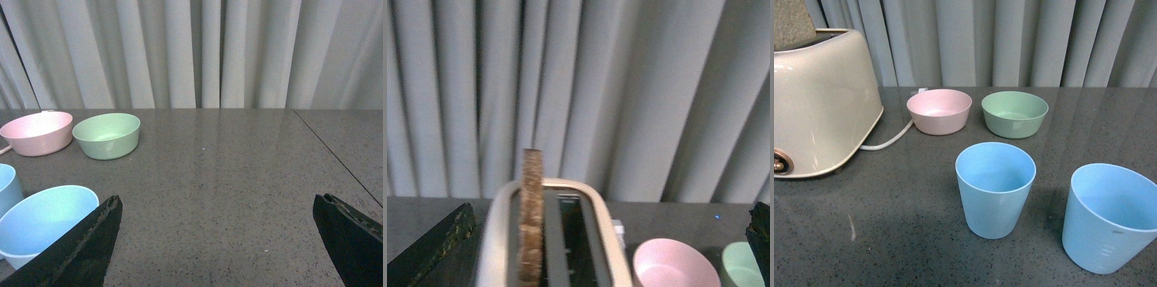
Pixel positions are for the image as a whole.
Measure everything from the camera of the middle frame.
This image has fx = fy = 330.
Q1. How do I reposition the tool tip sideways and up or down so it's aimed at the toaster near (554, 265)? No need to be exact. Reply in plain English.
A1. Translate 30 mm left and 171 mm down.

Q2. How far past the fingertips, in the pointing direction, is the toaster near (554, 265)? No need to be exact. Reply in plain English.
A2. Something like 117 mm.

